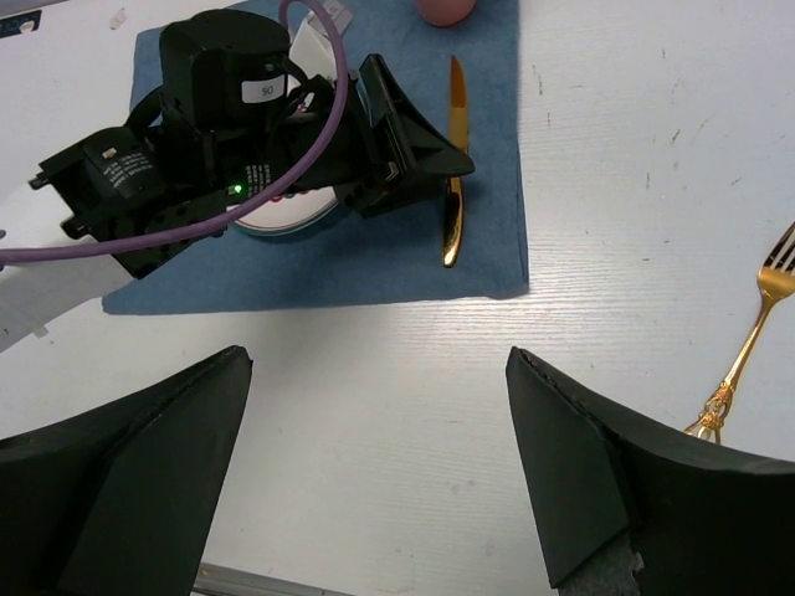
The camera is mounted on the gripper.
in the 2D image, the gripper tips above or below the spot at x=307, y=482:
above
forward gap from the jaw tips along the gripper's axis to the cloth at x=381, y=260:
247 mm
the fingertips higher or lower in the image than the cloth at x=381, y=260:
lower
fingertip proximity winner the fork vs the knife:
the fork
